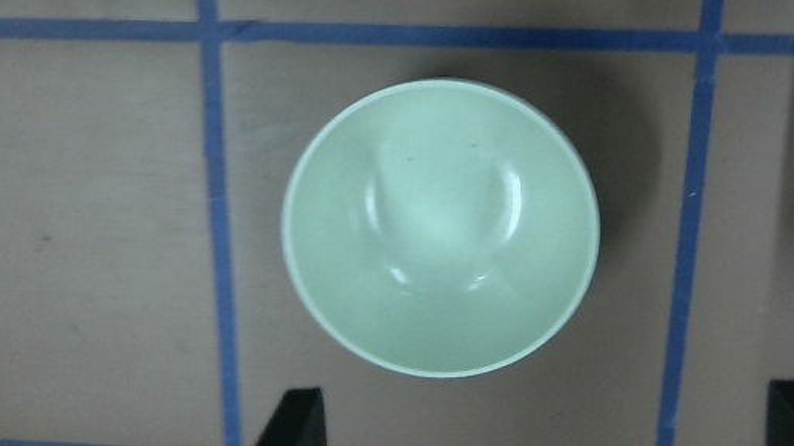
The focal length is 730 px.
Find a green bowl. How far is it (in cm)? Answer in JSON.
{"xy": [441, 212], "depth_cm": 35.6}
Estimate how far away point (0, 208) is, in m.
0.37
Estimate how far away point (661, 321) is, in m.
0.37
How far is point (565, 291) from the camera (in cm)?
32.0
